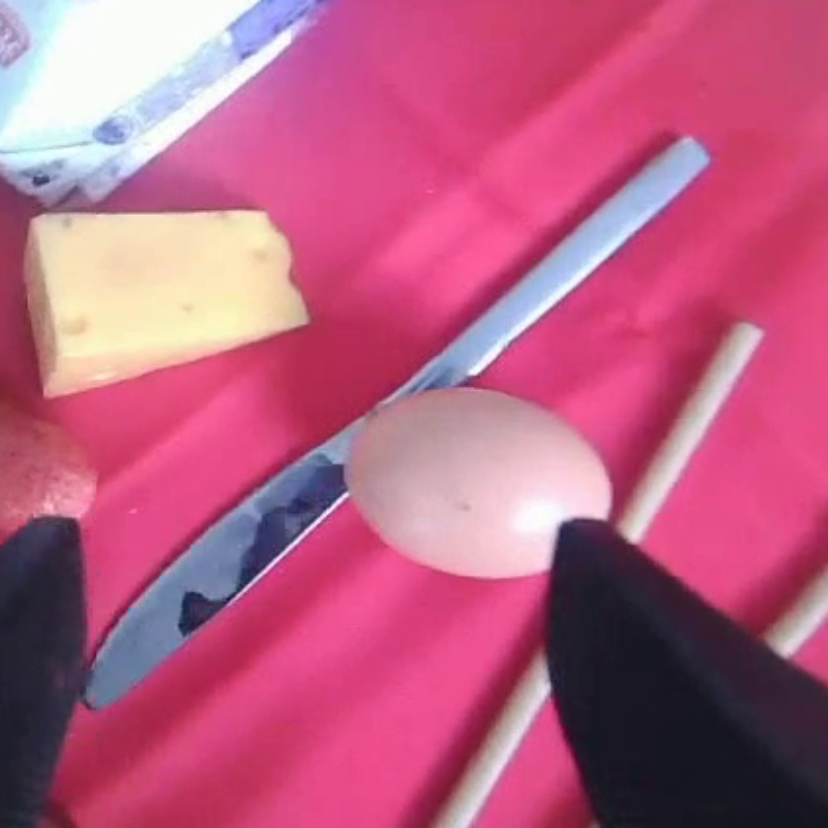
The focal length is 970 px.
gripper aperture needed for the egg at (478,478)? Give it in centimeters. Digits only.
5.9
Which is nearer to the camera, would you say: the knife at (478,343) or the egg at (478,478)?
egg
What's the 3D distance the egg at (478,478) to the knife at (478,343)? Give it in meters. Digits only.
0.049
